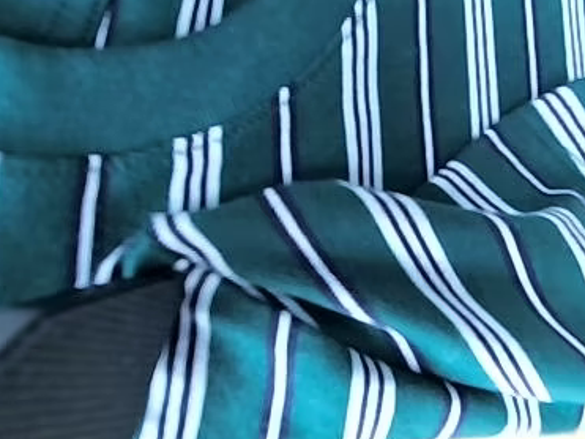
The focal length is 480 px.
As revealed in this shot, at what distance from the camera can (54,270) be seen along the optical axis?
115 millimetres

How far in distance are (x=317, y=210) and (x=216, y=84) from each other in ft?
0.14

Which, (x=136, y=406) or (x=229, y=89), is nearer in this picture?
(x=136, y=406)

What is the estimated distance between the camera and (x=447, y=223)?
12.0 centimetres

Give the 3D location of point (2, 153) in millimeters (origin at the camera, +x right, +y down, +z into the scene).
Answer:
(-62, -14, 117)

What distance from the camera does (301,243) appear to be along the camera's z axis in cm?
11.1

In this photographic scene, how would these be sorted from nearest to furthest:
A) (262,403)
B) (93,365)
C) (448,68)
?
(93,365) → (262,403) → (448,68)

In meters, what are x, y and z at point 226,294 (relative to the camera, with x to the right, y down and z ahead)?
(-0.014, 0.017, 0.109)

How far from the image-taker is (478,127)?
0.487ft

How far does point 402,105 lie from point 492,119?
1.26 inches

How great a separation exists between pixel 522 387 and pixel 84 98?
0.422ft

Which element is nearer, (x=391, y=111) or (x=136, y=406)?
(x=136, y=406)

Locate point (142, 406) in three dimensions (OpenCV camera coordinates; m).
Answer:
(-0.027, 0.034, 0.090)

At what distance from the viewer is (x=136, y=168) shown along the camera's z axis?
0.12 metres

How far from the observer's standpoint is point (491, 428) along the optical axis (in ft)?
0.40

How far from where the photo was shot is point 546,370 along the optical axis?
0.382 feet

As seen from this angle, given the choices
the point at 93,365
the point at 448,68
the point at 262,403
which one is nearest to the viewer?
the point at 93,365

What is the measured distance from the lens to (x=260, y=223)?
4.42 inches

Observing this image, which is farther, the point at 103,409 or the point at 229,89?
the point at 229,89

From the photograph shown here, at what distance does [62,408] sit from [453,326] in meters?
0.08

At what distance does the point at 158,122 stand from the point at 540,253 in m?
0.10

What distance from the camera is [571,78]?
0.523 feet

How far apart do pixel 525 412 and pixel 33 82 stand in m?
0.15
